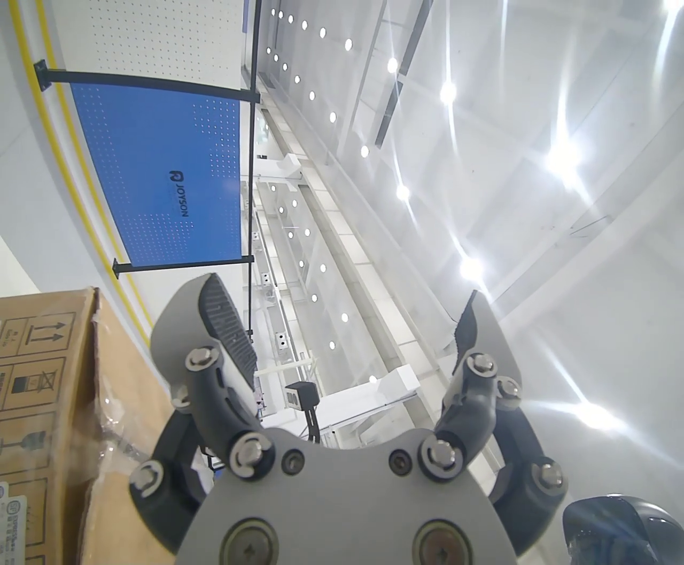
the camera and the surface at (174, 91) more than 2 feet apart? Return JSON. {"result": true}
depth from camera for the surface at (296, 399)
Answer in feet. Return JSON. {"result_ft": 1.2}
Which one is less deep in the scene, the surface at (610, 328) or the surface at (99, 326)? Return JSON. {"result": "surface at (99, 326)"}
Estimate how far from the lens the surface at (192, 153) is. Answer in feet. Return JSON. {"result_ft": 5.7}
